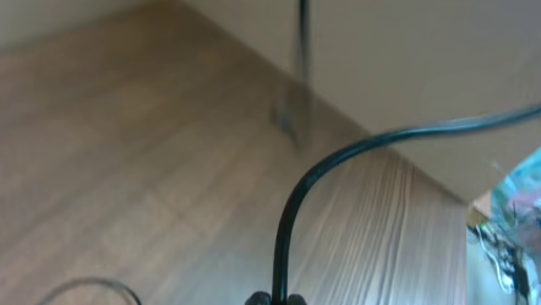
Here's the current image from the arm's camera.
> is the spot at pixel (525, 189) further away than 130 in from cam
no
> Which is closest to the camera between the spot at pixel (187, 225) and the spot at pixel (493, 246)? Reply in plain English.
It looks like the spot at pixel (187, 225) is nearer.
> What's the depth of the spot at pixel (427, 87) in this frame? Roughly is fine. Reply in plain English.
The spot at pixel (427, 87) sits about 30 in away.
